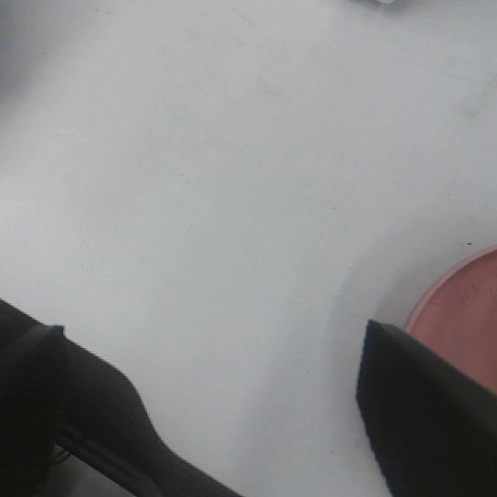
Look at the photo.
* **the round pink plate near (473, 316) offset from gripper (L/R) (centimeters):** 16.7 to the right
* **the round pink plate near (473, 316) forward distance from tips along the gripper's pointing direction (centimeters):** 18.1
